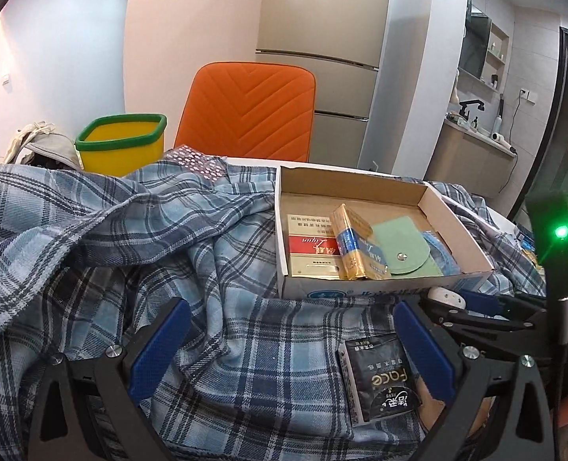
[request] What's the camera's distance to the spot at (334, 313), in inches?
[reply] 7.4 in.
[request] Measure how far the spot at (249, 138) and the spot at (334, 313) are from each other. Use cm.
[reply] 50.6 cm.
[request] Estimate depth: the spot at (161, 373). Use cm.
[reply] 7.1 cm.
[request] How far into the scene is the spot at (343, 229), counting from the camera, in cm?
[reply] 21.1 cm.
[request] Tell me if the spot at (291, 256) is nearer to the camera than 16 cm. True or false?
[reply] False.
